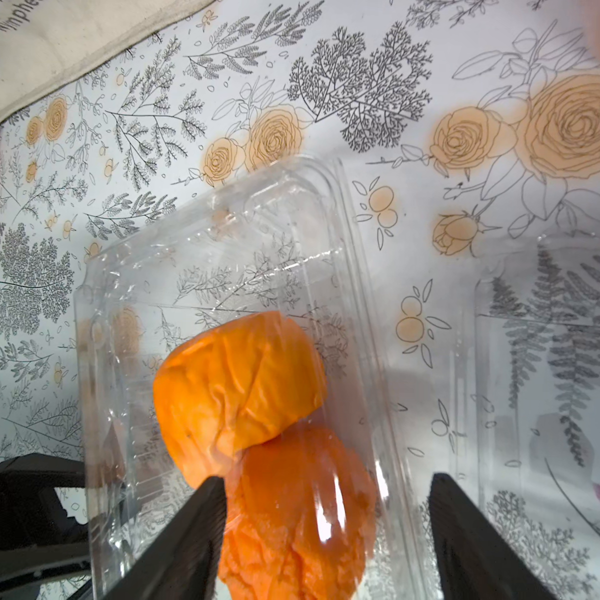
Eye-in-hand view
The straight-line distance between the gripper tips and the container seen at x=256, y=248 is 0.138 m.
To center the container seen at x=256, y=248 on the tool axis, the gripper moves 0.041 m left and 0.025 m up.
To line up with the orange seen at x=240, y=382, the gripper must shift left.
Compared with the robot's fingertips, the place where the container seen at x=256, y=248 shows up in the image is higher.
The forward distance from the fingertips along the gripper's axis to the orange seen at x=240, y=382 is 0.039 m.
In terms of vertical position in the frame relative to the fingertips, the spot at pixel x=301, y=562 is further down.
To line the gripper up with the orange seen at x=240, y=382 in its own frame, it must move 0.005 m up.
